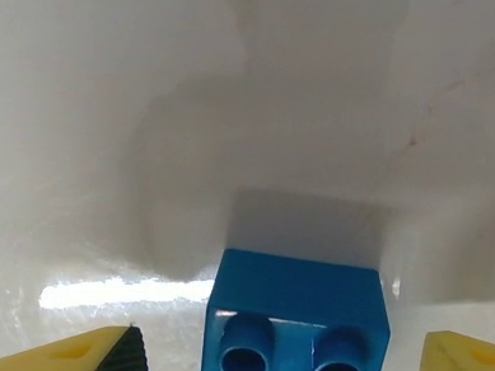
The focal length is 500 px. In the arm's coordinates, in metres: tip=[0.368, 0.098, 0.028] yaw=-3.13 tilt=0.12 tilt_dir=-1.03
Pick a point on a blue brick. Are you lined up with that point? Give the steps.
Blue brick: pixel (295, 357)
Going straight down, the gripper lands at: (282, 351)
Error right in the picture ≈ 0.003 m
Error up in the picture ≈ 0.004 m
Picture right, in the arm's axes = (cos(yaw), sin(yaw)) = (cos(-3.13), sin(-3.13)) = (-1.000, -0.012)
Picture up, in the arm's axes = (-sin(yaw), cos(yaw)) = (0.012, -1.000)
Move = error right × picture right + error up × picture up = 0.003 × (-1.000, -0.012) + 0.004 × (0.012, -1.000) = (-0.003, -0.004) m
New position = tip + move = (0.368, 0.098) + (-0.003, -0.004) = (0.365, 0.094) m
Length of the move = √((-0.003)² + (-0.004)²) = 0.005 m
Lined up (within 0.02 m)? 0.005 < 0.02, so yes
